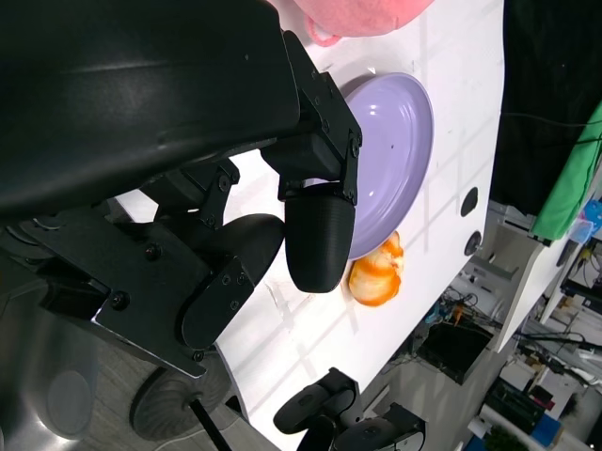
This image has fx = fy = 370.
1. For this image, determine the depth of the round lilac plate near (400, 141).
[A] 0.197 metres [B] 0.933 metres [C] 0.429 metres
C
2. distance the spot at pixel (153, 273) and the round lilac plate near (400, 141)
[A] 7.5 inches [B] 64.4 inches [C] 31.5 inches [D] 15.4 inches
D
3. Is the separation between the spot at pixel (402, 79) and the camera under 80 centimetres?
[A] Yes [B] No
A
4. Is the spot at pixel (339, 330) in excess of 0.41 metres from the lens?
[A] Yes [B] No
A
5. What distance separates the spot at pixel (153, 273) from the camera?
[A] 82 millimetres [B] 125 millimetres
A
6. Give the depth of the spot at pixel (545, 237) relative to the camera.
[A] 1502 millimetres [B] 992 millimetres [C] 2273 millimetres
B
